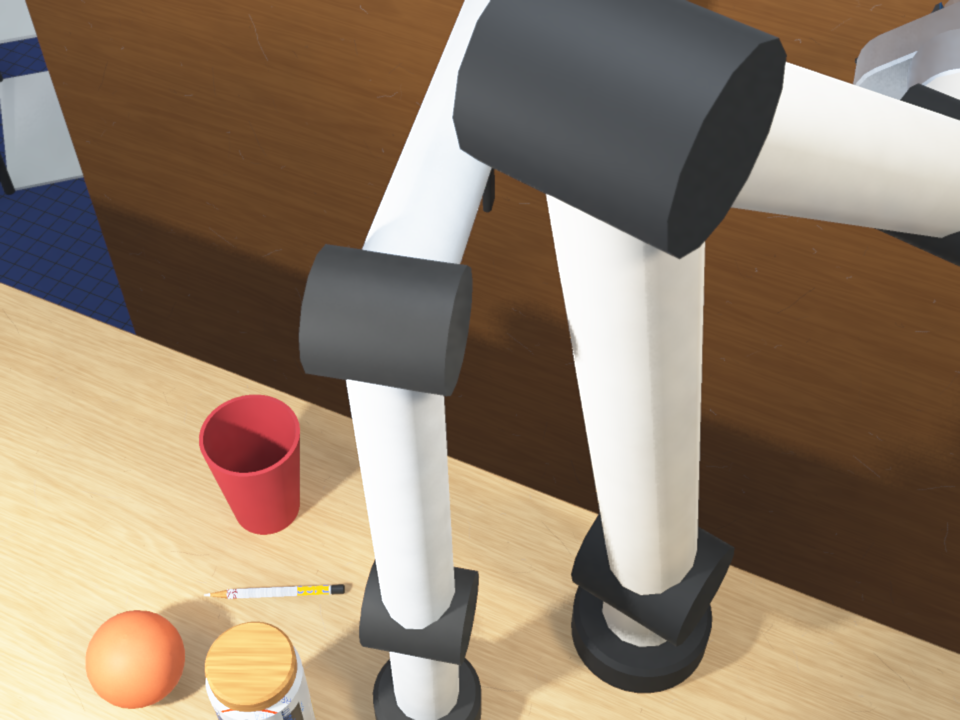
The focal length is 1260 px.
Operator: Work out how far the ball at (135, 659) is from the camera's viewpoint. Reply in plain English.
Robot: The camera's distance to the ball at (135, 659) comes out to 33.0 inches.
Operator: Work out how far the pencil at (280, 591) is from the camera's viewpoint. Reply in plain English.
Robot: The camera's distance to the pencil at (280, 591) comes out to 36.7 inches.
Operator: Work out how far the surface at (476, 327) is from the camera's viewpoint. Reply in plain English.
Robot: The camera's distance to the surface at (476, 327) comes out to 55.1 inches.
Operator: Work out how far the jar at (257, 675) is from the camera's viewpoint. Reply in plain English.
Robot: The camera's distance to the jar at (257, 675) comes out to 30.6 inches.
Operator: Work out how far the surface at (834, 179) is from the camera's viewpoint. Reply in plain English.
Robot: The camera's distance to the surface at (834, 179) comes out to 19.0 inches.
Operator: Work out how far the cup at (254, 448) is from the camera's viewpoint. Reply in plain English.
Robot: The camera's distance to the cup at (254, 448) comes out to 38.2 inches.
